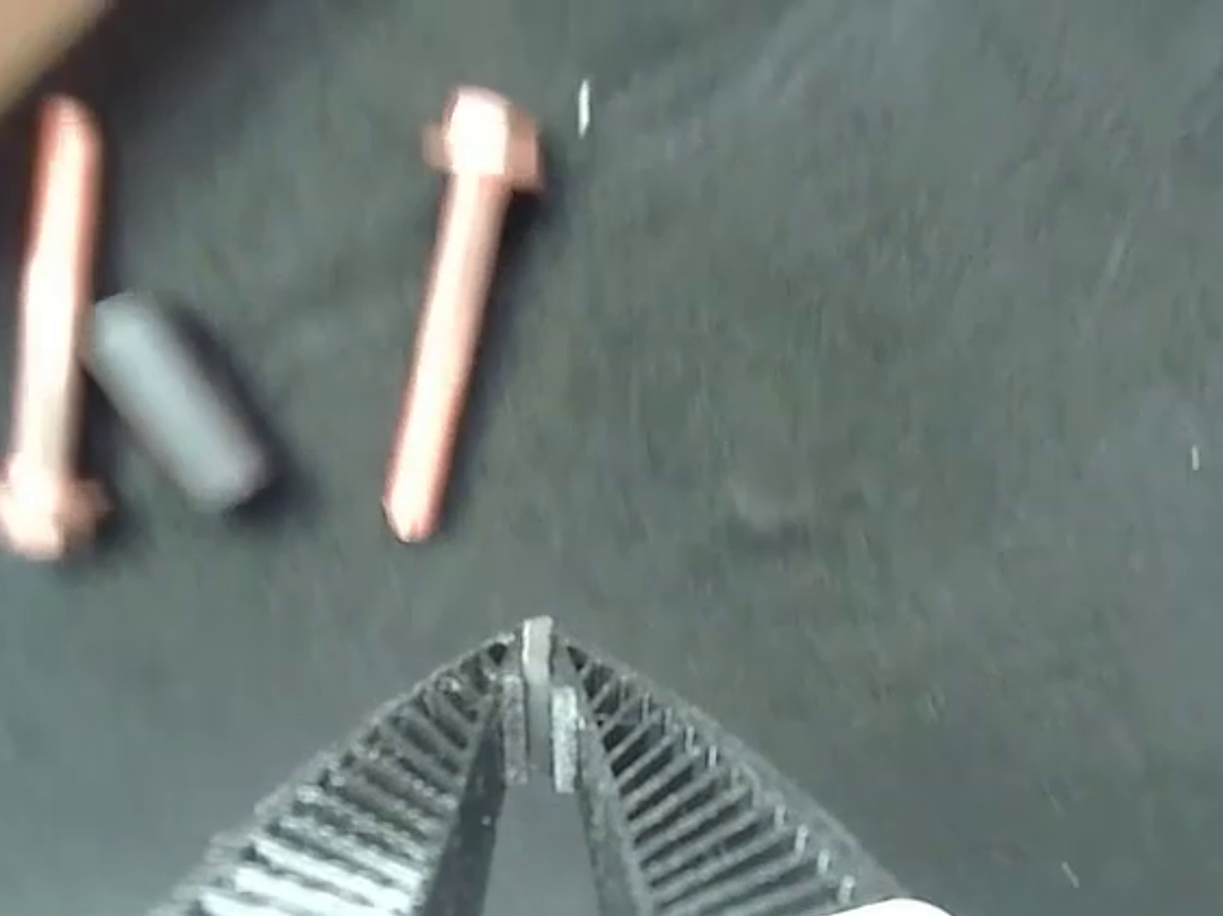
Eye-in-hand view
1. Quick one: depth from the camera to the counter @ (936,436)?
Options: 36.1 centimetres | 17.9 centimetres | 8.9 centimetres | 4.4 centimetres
17.9 centimetres
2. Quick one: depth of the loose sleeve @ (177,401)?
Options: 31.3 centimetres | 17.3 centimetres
17.3 centimetres
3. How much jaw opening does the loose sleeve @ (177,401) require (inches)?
0.7 inches.
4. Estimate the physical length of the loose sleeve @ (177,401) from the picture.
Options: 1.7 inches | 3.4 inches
1.7 inches
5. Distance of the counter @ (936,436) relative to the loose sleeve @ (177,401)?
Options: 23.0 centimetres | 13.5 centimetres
13.5 centimetres
